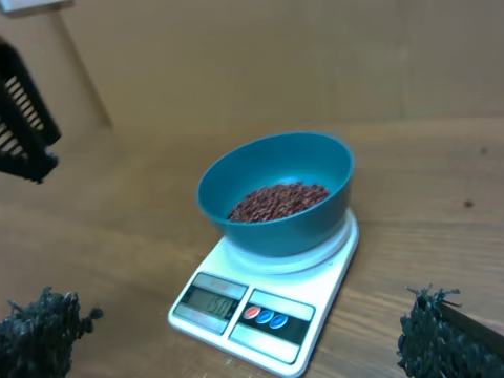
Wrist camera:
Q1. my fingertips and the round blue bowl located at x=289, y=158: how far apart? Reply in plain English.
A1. I'd put it at 34.7 centimetres.

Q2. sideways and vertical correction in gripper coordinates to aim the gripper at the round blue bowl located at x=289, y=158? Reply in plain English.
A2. It's 5.2 centimetres right and 7.3 centimetres down.

